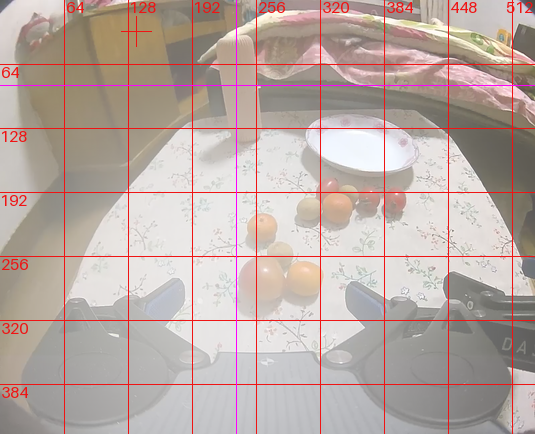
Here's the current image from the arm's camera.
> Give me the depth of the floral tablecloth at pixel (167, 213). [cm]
The camera is 31.5 centimeters from the floral tablecloth at pixel (167, 213).
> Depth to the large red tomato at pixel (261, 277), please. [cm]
It's about 20.7 centimeters away.
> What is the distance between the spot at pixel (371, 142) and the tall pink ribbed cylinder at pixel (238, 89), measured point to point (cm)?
Around 23.8 centimeters, point to point.
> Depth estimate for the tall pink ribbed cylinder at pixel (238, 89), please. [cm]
Approximately 34.8 centimeters.
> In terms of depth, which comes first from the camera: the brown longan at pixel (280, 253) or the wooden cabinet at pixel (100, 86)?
The brown longan, by the look of it.
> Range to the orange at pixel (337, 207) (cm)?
Depth: 27.1 centimeters.
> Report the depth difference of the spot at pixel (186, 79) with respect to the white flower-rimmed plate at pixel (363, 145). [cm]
Close to 62.5 centimeters.
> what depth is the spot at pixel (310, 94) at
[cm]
Roughly 43.7 centimeters.
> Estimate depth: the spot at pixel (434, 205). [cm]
About 28.6 centimeters from the camera.
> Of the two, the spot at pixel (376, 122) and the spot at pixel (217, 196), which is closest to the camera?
I'd say the spot at pixel (217, 196).
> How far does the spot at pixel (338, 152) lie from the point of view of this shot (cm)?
That's 37.0 centimeters.
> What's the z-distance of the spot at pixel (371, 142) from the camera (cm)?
It's 38.4 centimeters away.
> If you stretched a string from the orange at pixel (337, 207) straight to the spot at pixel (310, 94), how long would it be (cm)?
Close to 28.8 centimeters.
